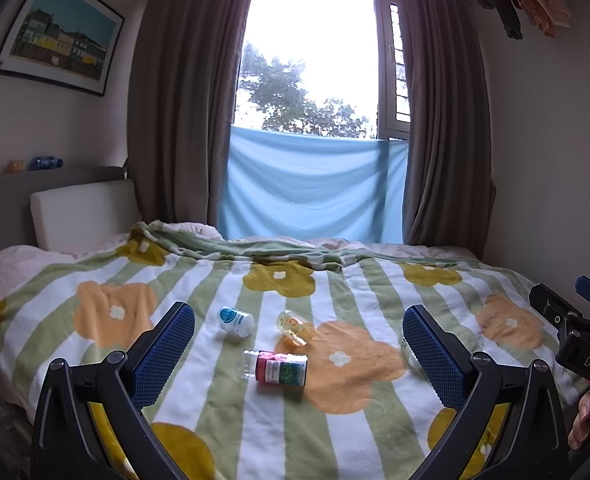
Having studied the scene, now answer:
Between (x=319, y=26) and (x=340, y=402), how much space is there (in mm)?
1794

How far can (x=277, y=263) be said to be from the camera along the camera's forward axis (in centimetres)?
92.1

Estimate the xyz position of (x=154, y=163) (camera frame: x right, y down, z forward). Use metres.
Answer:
(-0.745, -0.396, 1.120)

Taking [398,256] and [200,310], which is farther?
[398,256]

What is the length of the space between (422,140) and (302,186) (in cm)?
72.7

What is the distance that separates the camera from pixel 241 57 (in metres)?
1.065

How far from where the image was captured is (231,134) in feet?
4.166

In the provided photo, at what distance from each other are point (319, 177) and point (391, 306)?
886 mm

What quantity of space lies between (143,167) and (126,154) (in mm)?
190

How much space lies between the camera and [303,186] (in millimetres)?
1371

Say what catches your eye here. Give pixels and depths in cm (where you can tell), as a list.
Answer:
- blue round label [230,315]: 54.0 cm
- red-and-green labelled clear cup [276,368]

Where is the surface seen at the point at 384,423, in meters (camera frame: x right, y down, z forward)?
(0.146, 0.305, 0.309)

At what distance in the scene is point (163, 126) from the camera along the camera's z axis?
1065 mm

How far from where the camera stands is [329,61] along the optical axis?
3.966 feet

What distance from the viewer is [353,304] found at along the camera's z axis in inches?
27.84

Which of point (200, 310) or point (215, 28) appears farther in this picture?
point (215, 28)

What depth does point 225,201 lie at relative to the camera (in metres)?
1.380
